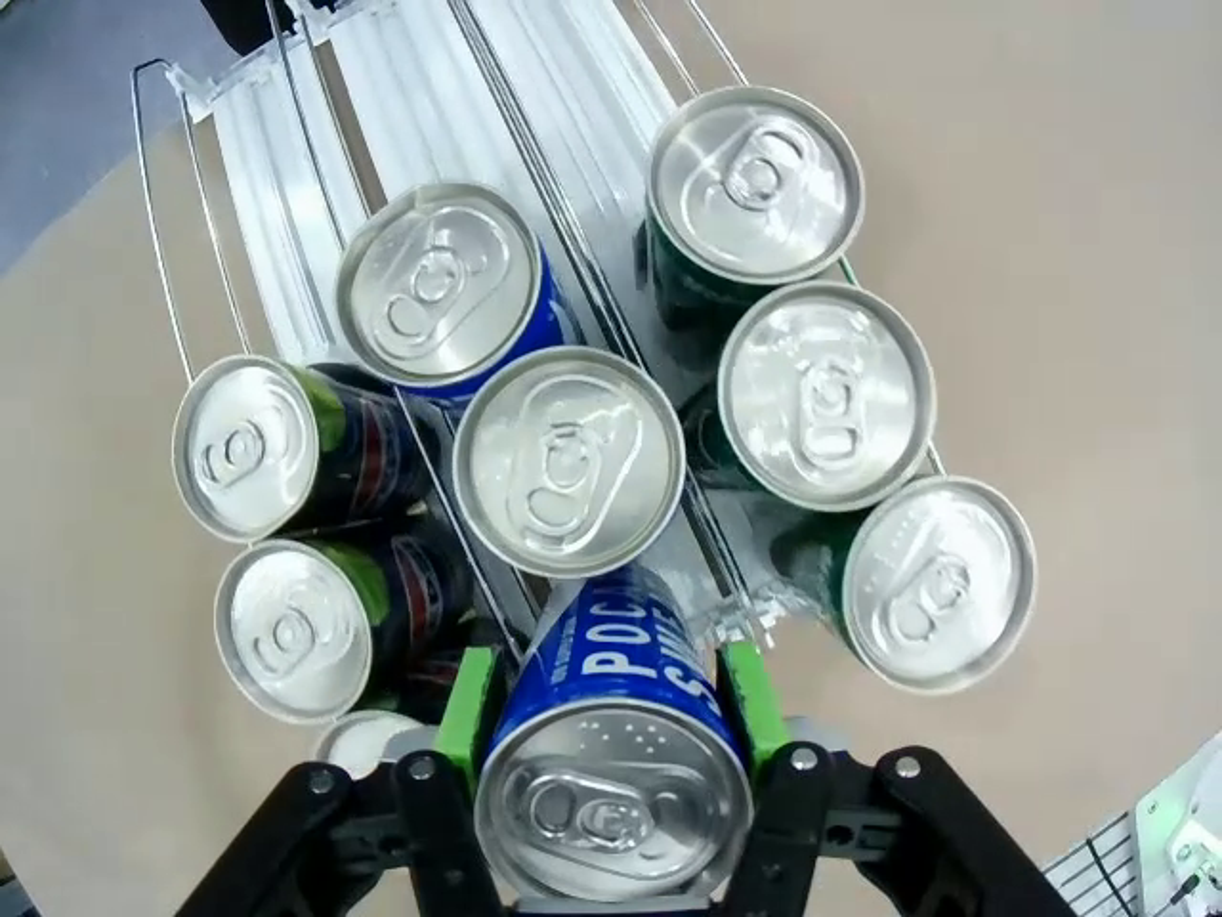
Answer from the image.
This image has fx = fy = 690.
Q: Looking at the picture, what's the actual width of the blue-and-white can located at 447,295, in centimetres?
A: ~5.1 cm.
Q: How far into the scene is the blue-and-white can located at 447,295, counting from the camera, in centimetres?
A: ~15.4 cm.
